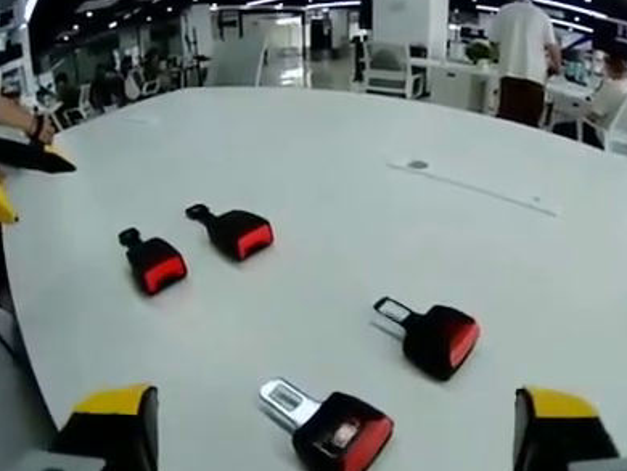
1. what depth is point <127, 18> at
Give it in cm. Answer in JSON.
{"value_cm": 533.4}
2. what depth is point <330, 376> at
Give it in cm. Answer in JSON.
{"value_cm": 23.4}
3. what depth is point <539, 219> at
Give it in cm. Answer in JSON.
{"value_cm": 40.7}
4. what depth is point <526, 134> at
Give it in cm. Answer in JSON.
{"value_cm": 78.6}
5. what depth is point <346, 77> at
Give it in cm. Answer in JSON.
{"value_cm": 536.2}
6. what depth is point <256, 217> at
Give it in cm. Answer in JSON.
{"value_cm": 37.3}
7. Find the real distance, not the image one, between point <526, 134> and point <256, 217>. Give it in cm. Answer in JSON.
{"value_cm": 82.1}
